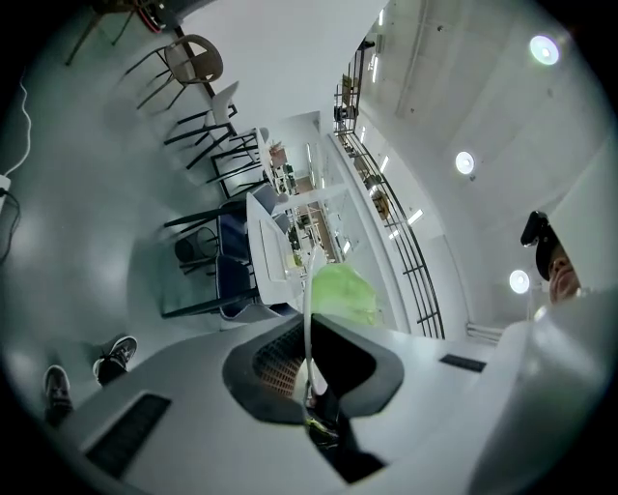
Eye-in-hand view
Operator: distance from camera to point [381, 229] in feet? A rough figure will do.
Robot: About 11 feet from the camera.
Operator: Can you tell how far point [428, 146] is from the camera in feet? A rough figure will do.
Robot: Point [428, 146] sits about 10 feet away.
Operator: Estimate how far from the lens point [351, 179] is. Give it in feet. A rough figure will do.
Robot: 12 feet from the camera.
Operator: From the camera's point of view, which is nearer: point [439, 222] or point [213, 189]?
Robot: Point [213, 189], by the look of it.
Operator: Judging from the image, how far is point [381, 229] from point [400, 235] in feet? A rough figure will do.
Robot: It comes to 2 feet.
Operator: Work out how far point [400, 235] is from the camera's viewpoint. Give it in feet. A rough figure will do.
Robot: I'd say 11 feet.
